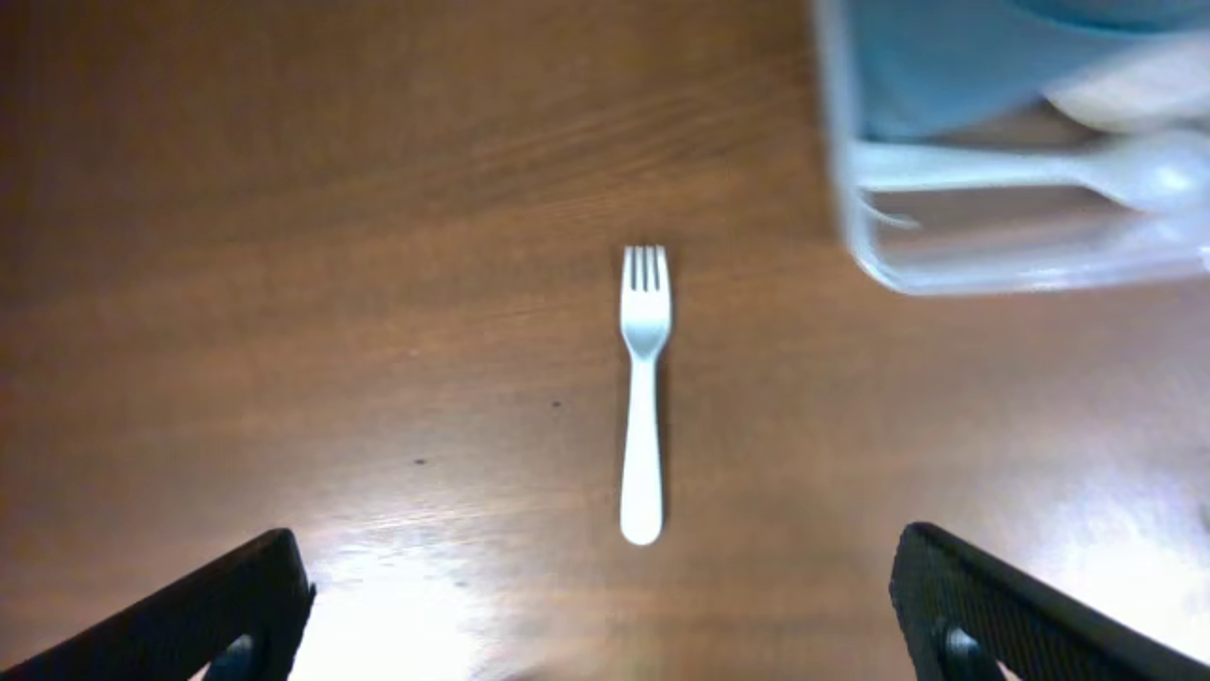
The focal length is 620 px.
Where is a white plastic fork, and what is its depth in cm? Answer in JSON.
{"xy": [645, 265], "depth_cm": 31.4}
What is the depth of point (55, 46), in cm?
36.5
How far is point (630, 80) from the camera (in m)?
0.305
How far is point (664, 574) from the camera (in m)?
0.341
